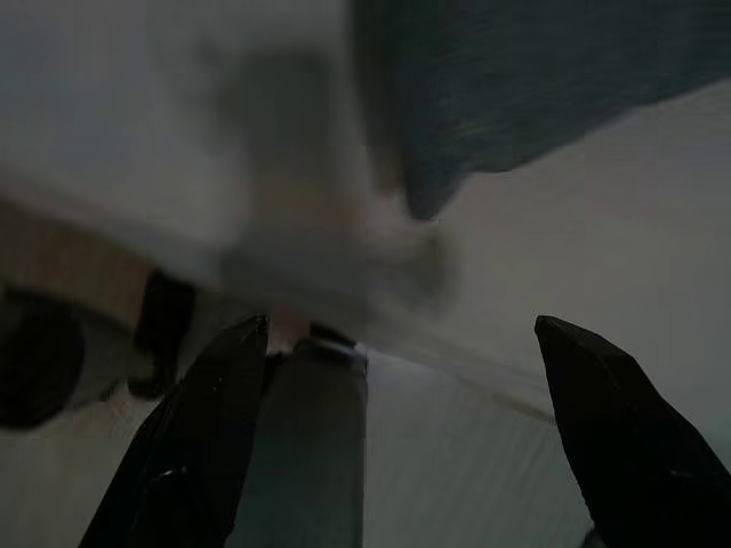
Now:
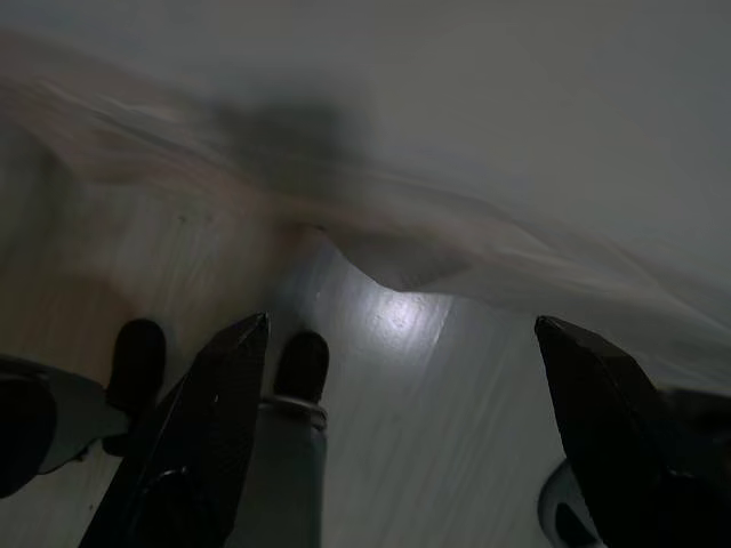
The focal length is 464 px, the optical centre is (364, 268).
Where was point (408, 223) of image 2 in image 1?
hidden
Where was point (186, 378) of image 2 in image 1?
on the gripper
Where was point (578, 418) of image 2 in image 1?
on the gripper
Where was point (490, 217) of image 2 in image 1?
hidden
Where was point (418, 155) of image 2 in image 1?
hidden
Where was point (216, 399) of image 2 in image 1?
on the gripper
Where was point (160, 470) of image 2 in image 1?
on the gripper
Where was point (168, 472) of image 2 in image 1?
on the gripper
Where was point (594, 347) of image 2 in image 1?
on the gripper
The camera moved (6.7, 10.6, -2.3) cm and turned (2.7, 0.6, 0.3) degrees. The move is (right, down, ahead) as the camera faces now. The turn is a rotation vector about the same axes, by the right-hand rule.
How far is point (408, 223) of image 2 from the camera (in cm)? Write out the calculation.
Match in image 1: hidden, so can't triangulate
Estimated depth ≈ 22.7 cm
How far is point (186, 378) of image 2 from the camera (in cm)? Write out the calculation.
Match in image 1: it moves with the camera, so can't triangulate
Estimated depth ≈ 8.1 cm
